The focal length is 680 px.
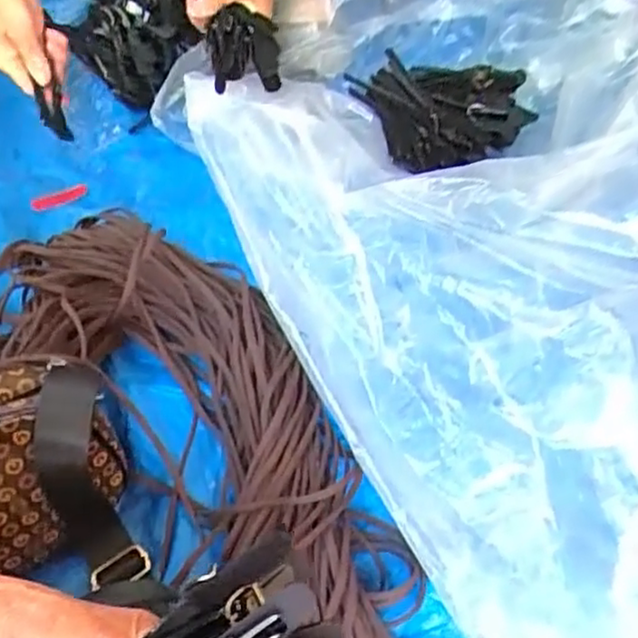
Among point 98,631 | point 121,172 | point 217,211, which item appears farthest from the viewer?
point 121,172

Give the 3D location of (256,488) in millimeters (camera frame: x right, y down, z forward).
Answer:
(-44, 120, 481)

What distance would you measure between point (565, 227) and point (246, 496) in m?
0.299

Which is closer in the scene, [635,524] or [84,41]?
[635,524]

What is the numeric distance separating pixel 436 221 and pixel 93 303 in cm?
27.5

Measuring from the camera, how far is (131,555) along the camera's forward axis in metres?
0.483

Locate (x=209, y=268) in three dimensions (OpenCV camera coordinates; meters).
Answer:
(-0.097, -0.045, 0.607)

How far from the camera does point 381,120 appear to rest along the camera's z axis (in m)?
0.715

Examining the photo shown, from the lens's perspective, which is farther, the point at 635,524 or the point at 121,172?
the point at 121,172

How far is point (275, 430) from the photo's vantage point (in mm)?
504

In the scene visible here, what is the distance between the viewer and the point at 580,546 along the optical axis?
1.455 ft

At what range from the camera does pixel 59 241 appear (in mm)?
577

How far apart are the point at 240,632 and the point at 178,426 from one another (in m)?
0.276

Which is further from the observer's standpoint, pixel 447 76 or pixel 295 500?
pixel 447 76

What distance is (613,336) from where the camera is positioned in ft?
1.415

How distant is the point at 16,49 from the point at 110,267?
28.7cm

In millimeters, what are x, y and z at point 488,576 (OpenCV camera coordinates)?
(110, 167, 442)

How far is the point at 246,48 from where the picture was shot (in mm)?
621

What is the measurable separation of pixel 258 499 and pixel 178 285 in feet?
0.657

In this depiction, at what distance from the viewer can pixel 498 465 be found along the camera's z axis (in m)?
0.468

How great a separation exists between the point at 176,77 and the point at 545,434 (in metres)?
0.504

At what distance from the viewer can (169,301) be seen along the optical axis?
55.7cm

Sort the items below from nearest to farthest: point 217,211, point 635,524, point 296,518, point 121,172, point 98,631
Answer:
1. point 98,631
2. point 635,524
3. point 296,518
4. point 217,211
5. point 121,172
